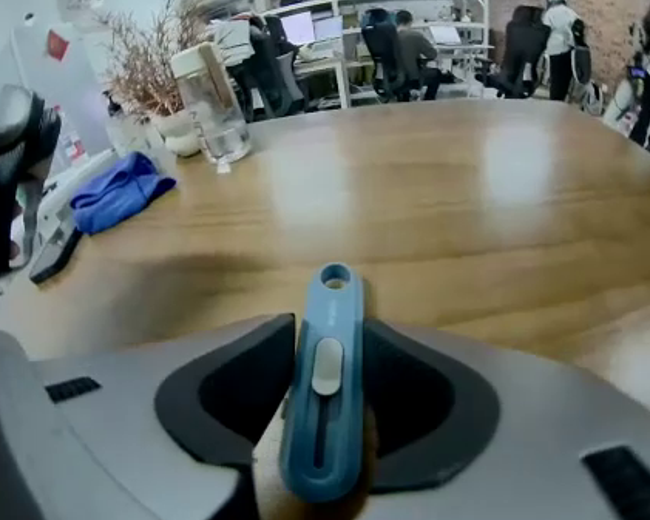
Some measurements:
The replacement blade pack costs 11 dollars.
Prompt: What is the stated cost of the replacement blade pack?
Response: The replacement blade pack costs 11 dollars.

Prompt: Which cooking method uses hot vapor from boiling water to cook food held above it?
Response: Steaming

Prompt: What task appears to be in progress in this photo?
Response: A gripper appears to be holding a utility knife, either picking it up or moving it over the wooden table.

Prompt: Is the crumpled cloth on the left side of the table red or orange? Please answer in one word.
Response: Blue

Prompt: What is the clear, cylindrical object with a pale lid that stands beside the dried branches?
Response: It is a transparent bottle.

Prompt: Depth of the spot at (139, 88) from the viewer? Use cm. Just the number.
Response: 24.9

